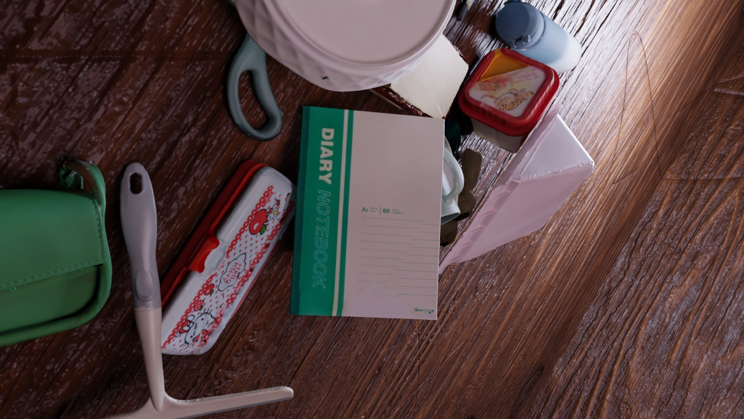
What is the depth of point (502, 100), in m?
0.721
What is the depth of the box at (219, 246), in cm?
52.0
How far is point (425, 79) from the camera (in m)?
0.537
